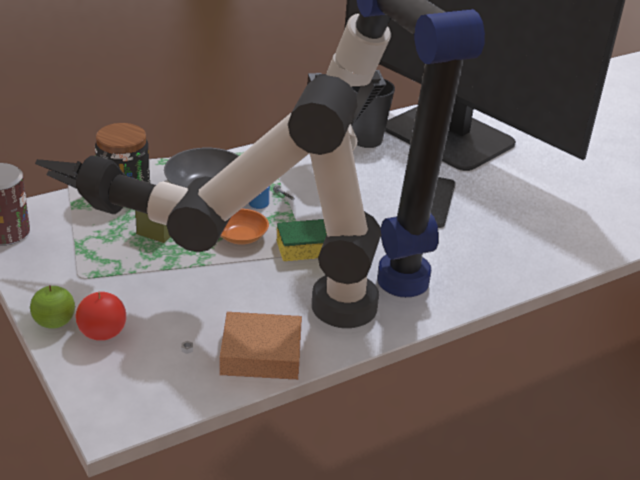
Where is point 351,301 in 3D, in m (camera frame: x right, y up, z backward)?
(0.045, -0.089, -1.421)

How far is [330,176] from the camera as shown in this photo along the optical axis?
1.305m

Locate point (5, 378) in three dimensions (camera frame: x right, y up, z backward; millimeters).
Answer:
(-780, -344, -2446)

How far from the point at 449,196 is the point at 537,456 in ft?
2.974

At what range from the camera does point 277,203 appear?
5.500 feet

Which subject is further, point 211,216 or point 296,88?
point 296,88

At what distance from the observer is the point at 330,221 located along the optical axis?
1349 mm

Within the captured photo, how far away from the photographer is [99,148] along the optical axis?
1.598 meters

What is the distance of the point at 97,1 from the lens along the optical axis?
437.7 cm

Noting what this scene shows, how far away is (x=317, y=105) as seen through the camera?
4.054 feet

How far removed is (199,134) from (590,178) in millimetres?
1924

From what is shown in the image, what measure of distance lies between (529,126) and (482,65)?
0.458 ft

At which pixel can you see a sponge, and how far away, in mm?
(300,239), 1534 mm

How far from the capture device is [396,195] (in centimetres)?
172.3

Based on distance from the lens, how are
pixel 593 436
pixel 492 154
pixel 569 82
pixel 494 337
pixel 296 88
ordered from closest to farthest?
1. pixel 569 82
2. pixel 492 154
3. pixel 593 436
4. pixel 494 337
5. pixel 296 88

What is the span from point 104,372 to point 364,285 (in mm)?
383

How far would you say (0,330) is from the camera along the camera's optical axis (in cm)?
258.8

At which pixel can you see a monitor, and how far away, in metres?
[518, 75], 1.725 metres

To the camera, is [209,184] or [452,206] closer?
[209,184]
